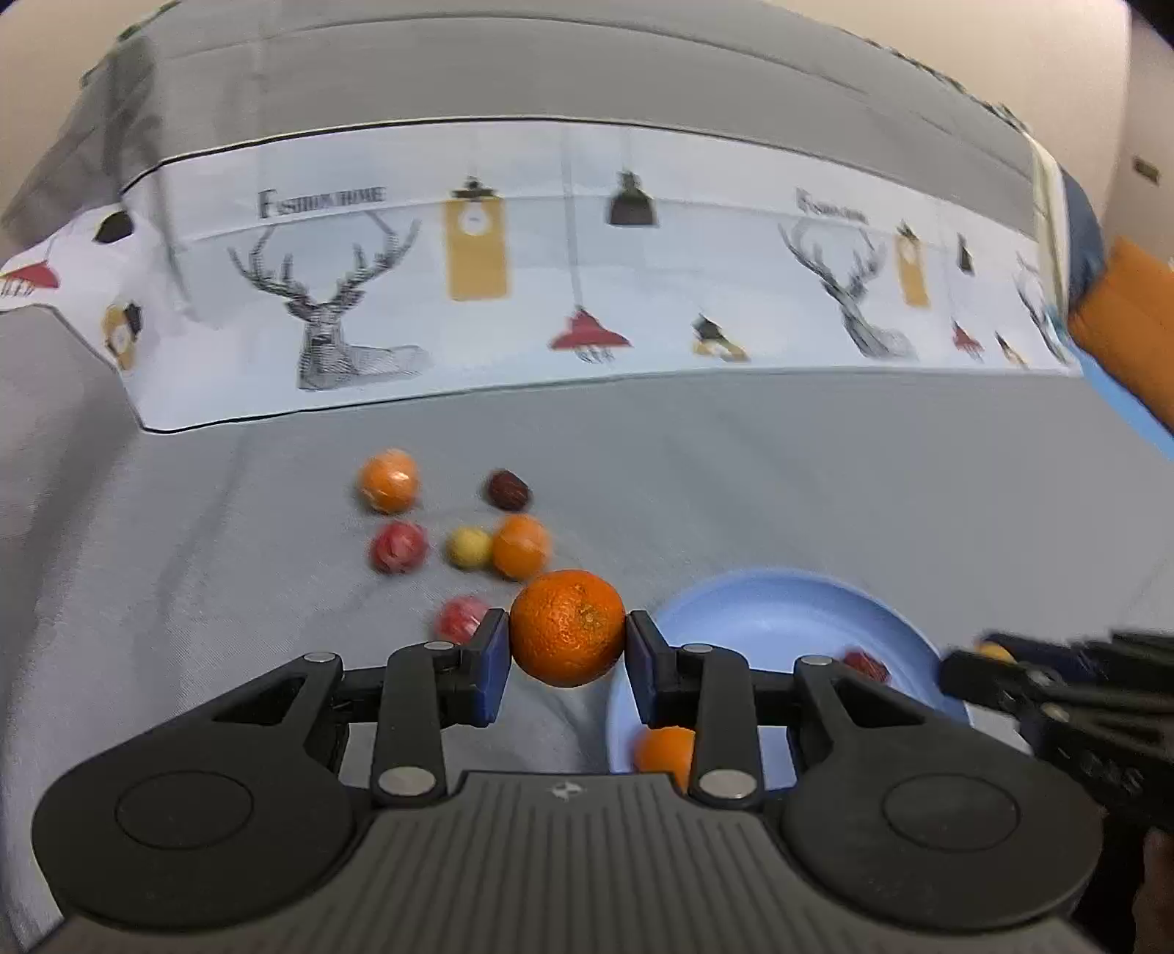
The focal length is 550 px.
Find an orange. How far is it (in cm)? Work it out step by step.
Location: (569, 617)
Edge pixels: (566, 569), (566, 687)
Apparent size = 687 - 569 = 118 px
Actual size ≈ 3.3 cm
Distance from the camera = focal length × actual size / apparent size = 550 × 3.3 / 118 = 15.4 cm
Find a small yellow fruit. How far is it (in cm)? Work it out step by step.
Location: (470, 544)
Edge pixels: (446, 547), (491, 547)
Apparent size = 491 - 446 = 45 px
Actual size ≈ 2.7 cm
Distance from the camera = focal length × actual size / apparent size = 550 × 2.7 / 45 = 33.0 cm
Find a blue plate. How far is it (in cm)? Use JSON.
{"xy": [776, 617], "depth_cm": 29.6}
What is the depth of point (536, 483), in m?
0.383
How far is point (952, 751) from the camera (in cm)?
5.6
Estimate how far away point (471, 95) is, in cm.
44.9
